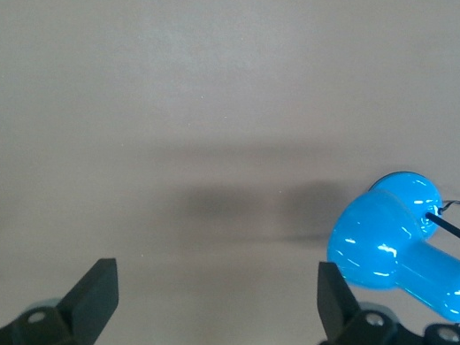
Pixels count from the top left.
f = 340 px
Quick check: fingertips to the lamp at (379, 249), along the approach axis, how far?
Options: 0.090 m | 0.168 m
0.168 m
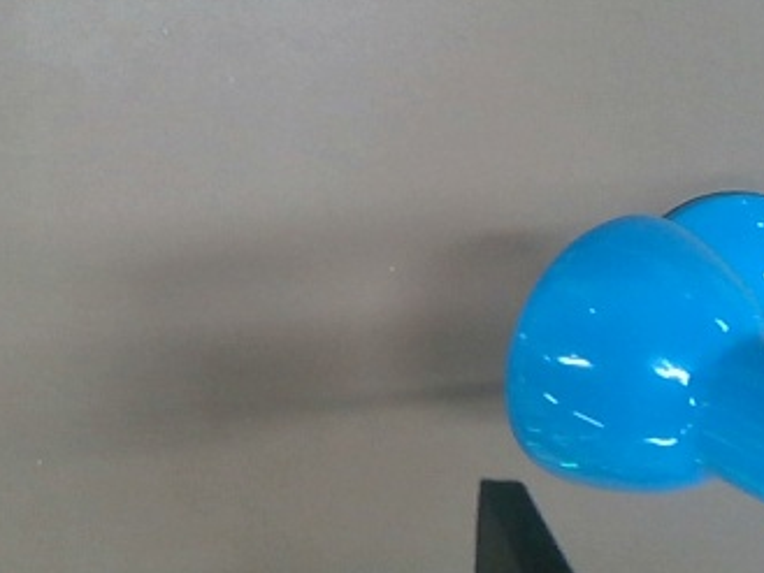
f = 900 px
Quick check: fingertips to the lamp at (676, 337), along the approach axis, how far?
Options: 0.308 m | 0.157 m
0.157 m
